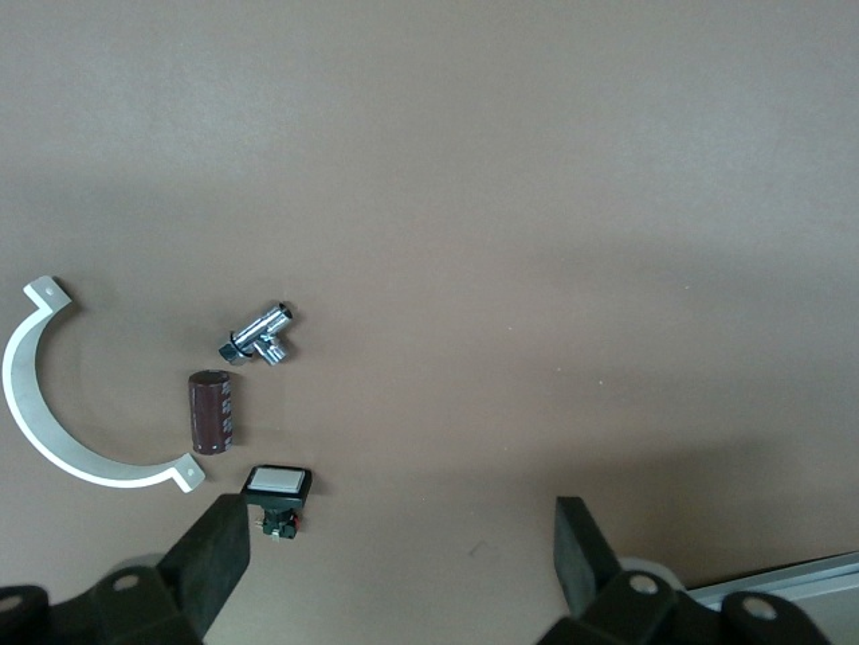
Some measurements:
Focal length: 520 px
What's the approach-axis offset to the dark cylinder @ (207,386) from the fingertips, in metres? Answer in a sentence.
Looking down the gripper's axis, the fingertips are behind the dark cylinder @ (207,386) by 0.229 m.
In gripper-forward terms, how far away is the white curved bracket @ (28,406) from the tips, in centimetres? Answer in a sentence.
Only counting the approach direction, the white curved bracket @ (28,406) is forward of the fingertip plane by 24.7 cm.
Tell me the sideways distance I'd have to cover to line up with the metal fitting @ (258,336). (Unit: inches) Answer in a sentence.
Lining my fingers up with the metal fitting @ (258,336) takes a sideways move of 4.7 in to the left.
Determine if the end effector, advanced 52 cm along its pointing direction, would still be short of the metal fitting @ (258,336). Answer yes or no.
No
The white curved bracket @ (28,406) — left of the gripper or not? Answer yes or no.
Yes
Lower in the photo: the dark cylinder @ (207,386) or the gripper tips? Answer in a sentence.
In the photo, the gripper tips appear lower than the dark cylinder @ (207,386).
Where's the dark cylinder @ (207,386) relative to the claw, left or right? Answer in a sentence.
Relative to my fingers, the dark cylinder @ (207,386) is on my left.
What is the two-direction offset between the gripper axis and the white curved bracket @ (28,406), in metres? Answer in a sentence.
The in-plane displacement from the gripper axis to the white curved bracket @ (28,406) amounts to 0.314 m to the left and 0.022 m down.
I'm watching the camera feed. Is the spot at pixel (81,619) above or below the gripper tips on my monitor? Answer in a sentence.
The spot at pixel (81,619) appears below the gripper tips in the picture.
